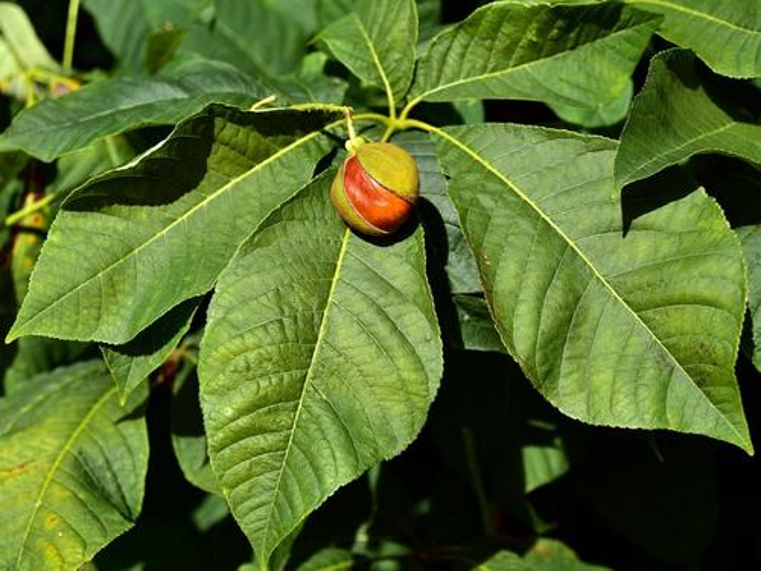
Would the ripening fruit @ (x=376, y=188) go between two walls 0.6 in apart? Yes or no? no
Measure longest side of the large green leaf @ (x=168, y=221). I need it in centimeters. 14 cm
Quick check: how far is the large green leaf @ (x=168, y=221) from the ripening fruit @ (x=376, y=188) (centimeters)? 8 cm
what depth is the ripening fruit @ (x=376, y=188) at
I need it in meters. 0.60 m
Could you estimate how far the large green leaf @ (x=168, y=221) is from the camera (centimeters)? 62 cm
